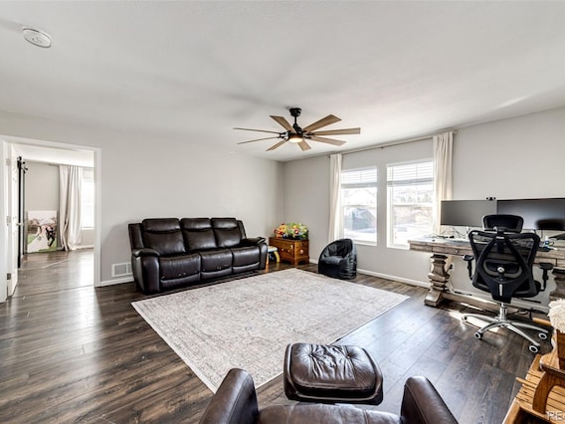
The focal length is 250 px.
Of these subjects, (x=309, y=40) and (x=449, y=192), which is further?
(x=449, y=192)

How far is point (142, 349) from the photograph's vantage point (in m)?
2.38

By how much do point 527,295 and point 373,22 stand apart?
2892mm

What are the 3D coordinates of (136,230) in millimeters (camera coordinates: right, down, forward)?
(-2483, 317, 4403)

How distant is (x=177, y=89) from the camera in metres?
2.81

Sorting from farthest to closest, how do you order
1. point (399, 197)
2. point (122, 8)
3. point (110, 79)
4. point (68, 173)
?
point (68, 173)
point (399, 197)
point (110, 79)
point (122, 8)

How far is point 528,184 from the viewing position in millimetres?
3214

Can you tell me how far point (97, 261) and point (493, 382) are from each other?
5306mm

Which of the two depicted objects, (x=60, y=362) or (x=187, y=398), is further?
(x=60, y=362)

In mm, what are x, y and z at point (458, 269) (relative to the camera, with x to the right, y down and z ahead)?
(2781, 904, 3810)

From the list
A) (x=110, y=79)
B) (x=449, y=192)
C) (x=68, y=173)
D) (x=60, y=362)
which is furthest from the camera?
(x=68, y=173)

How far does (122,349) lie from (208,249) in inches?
103

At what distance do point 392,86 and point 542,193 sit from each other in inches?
100

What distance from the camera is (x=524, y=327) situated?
267cm

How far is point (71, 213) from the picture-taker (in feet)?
25.3

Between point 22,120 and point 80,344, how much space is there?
11.0ft

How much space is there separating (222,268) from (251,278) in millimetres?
566

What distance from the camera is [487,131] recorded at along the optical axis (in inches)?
140

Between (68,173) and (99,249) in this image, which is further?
(68,173)

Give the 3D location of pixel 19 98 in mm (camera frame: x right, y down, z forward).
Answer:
(-3143, -1366, 3147)

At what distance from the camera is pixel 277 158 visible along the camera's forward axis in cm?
656

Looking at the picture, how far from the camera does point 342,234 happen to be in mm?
5527

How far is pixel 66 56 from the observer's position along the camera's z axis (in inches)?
87.9
